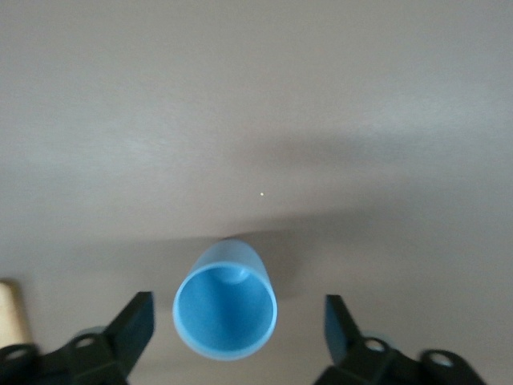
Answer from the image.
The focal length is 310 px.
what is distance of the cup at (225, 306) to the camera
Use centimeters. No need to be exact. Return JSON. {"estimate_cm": 31}
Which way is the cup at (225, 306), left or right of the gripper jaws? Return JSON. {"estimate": "left"}
